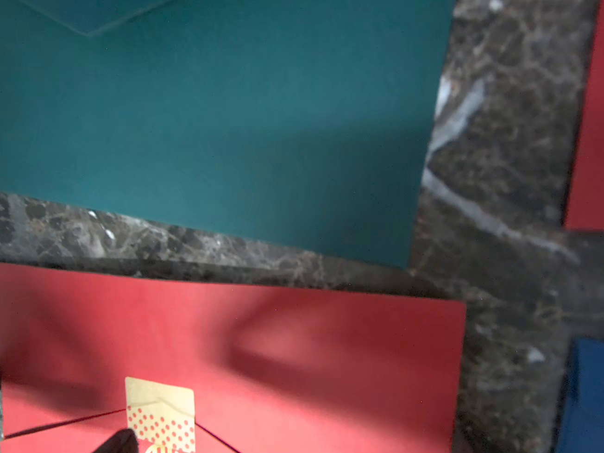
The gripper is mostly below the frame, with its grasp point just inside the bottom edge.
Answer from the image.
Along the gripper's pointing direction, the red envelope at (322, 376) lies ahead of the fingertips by 15 mm.
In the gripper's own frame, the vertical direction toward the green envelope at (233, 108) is up.
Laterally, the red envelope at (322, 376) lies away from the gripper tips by 9 mm right.
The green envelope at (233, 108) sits 103 mm from the gripper's fingertips.
